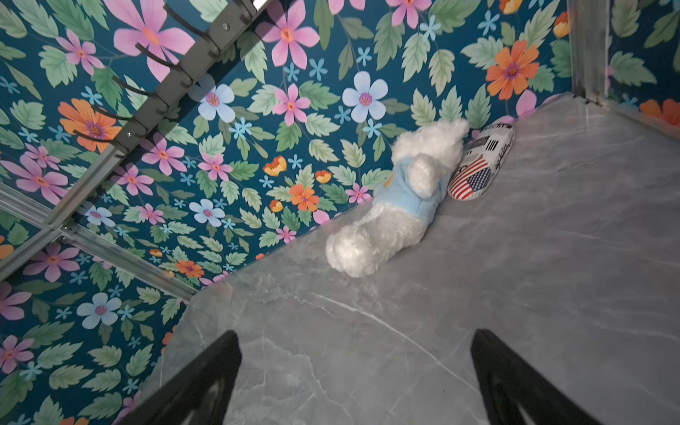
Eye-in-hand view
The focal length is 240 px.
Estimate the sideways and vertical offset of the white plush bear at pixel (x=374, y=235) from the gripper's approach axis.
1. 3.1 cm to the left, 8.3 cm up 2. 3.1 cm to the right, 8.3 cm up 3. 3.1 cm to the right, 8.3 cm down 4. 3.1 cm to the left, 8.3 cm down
3. 3.1 cm to the right, 8.3 cm down
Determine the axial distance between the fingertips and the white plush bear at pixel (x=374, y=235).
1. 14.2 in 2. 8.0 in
2. 8.0 in
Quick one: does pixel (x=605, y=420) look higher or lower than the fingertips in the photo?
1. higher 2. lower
2. lower
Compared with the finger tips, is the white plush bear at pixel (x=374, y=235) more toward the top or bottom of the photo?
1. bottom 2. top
2. top
